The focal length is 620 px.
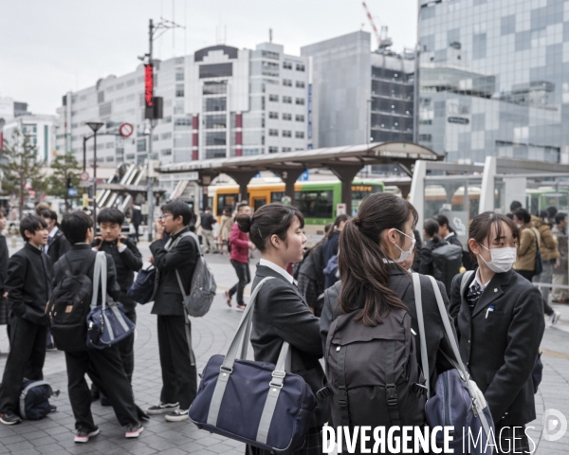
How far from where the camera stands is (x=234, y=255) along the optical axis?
35.8 feet

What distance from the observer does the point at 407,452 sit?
204 centimetres

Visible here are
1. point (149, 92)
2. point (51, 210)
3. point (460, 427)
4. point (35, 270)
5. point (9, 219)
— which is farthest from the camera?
point (9, 219)

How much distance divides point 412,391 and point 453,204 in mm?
10786

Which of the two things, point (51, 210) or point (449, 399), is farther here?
point (51, 210)

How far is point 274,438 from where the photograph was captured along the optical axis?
2.31 metres

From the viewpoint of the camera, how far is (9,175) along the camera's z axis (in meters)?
43.0

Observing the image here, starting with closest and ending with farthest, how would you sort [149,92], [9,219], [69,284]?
1. [69,284]
2. [149,92]
3. [9,219]

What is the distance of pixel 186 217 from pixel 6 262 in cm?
277

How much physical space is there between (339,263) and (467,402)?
638 mm

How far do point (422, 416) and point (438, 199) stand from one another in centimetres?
1091

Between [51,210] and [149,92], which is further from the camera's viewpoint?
[149,92]

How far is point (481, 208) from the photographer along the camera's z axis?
11617 mm

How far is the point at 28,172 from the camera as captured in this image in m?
43.6

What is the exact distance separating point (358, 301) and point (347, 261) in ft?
0.51

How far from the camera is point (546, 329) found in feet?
29.7

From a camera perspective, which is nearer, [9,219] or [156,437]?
[156,437]

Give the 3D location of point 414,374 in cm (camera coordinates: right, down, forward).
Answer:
(42, 48, 203)

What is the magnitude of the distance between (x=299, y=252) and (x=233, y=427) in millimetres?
860

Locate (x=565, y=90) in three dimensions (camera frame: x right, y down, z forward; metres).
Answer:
(33.97, -16.55, 75.50)

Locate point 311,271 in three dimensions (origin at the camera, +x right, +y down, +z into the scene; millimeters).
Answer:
(316, 515, 7297)

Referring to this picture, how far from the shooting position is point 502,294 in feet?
9.18

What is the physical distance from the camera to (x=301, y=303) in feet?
8.63
